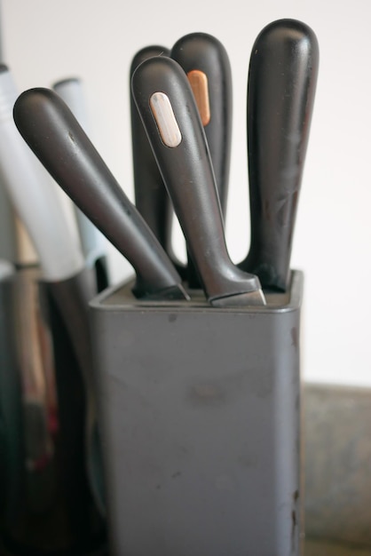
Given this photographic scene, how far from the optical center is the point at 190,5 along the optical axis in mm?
404

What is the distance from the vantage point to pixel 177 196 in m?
0.25

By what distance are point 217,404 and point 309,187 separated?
209mm

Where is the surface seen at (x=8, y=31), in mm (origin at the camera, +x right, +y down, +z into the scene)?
(-153, -213, 459)

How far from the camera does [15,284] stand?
0.39 metres

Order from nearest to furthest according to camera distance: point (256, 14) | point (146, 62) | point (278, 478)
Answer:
point (146, 62)
point (278, 478)
point (256, 14)

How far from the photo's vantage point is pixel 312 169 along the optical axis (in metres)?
0.40

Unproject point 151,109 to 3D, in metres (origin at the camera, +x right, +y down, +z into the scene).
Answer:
(-0.01, -0.07, 0.22)

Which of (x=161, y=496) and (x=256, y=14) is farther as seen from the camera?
(x=256, y=14)

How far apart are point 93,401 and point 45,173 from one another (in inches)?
6.6

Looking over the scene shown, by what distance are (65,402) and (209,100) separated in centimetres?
24

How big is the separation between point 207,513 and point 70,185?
183 millimetres

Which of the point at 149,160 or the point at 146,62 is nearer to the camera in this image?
the point at 146,62

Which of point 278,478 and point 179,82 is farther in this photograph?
point 278,478

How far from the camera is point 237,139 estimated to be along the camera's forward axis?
0.42 meters

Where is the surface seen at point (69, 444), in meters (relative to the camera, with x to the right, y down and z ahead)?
(-0.09, 0.12, 0.39)

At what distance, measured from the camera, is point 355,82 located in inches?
15.0

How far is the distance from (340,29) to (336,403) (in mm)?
279

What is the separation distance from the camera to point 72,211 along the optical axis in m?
0.48

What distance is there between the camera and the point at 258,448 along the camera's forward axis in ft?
0.88

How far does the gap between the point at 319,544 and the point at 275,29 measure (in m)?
0.39

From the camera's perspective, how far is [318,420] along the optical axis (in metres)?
0.42

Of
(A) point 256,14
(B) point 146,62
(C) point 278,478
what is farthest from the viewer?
(A) point 256,14
